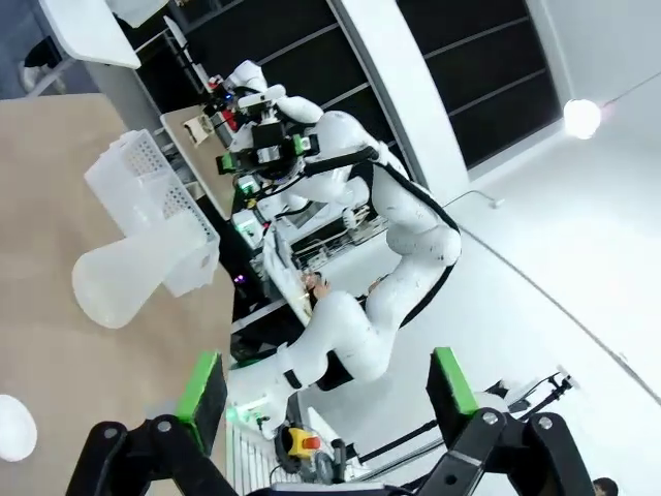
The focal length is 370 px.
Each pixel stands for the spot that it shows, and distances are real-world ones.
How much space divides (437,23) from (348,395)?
174.52 inches

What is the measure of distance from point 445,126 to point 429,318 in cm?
243.5

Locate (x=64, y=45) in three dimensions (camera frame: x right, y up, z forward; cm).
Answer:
(-60.7, 48.3, 61.2)

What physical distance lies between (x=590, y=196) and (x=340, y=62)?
331.7 centimetres

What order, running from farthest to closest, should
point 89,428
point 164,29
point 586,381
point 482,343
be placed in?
point 164,29
point 482,343
point 586,381
point 89,428

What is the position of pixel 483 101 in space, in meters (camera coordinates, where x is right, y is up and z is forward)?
(2.171, 2.133, 4.600)

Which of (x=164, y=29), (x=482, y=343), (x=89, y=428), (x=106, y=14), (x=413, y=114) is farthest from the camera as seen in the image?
(x=413, y=114)

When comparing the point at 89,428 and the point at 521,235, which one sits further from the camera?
the point at 521,235

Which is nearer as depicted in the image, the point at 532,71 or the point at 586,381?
the point at 586,381

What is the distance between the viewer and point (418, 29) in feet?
13.01

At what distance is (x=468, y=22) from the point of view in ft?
13.13

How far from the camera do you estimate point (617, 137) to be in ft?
12.99

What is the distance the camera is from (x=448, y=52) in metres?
4.17

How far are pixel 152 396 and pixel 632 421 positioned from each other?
9.085 ft

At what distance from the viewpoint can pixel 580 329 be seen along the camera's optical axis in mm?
2530

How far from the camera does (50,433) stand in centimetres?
23.6

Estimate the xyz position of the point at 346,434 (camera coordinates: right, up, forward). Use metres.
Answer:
(0.161, -1.524, 2.944)

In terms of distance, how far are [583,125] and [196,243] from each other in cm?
316.7

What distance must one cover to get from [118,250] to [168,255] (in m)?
0.06

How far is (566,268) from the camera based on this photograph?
10.050 feet

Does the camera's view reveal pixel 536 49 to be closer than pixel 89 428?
No

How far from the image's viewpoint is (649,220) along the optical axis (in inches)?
109.70

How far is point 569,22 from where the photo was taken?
3492 millimetres
